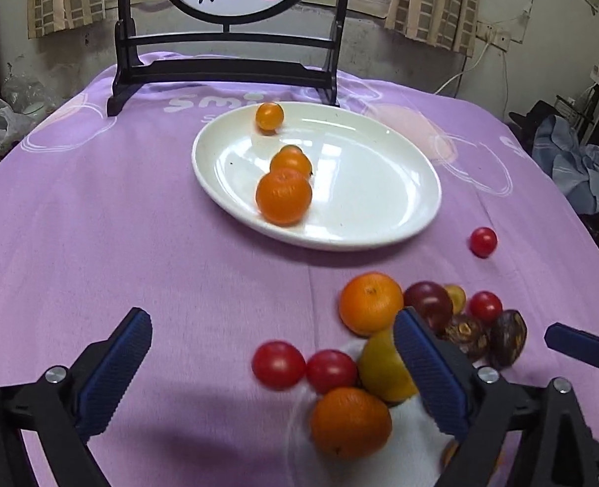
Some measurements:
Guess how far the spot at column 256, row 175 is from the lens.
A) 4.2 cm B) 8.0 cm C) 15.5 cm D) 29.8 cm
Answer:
D
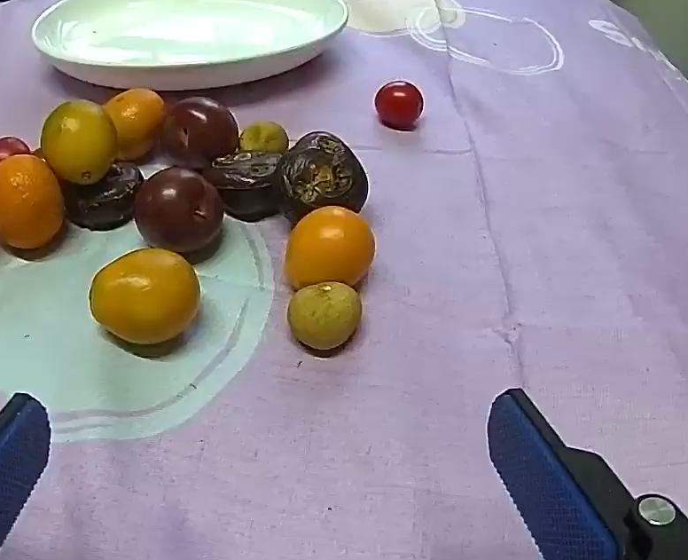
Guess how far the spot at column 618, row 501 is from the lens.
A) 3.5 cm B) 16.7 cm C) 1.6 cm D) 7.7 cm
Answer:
D
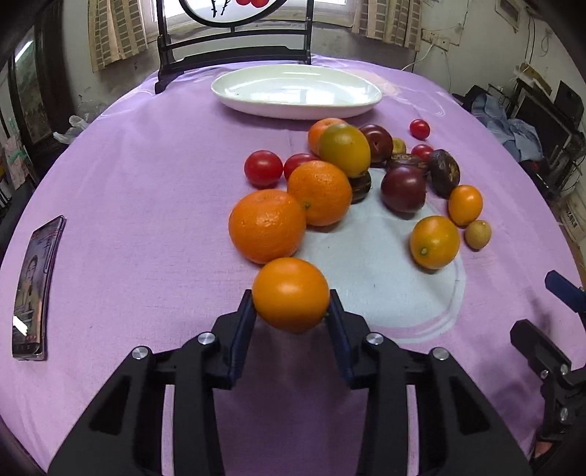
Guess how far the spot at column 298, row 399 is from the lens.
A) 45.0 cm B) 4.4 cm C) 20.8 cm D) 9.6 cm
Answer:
D
